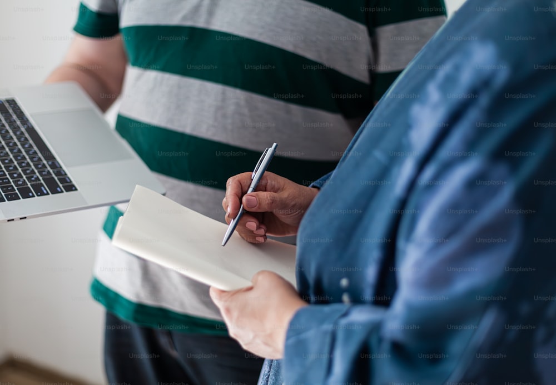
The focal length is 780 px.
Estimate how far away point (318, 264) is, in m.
0.779
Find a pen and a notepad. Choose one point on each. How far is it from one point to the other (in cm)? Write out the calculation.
Pen: pixel (252, 186), depth ≈ 91.2 cm
Notepad: pixel (197, 244), depth ≈ 86.1 cm
Gap across the image ≈ 8.7 cm
Depth gap = 91.2 − 86.1 = 5.1 cm
Total distance = √(gap across the image² + depth gap²) = √(8.7² + 5.1²) = 10.1 cm
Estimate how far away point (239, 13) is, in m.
1.101
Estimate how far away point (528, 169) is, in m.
0.693
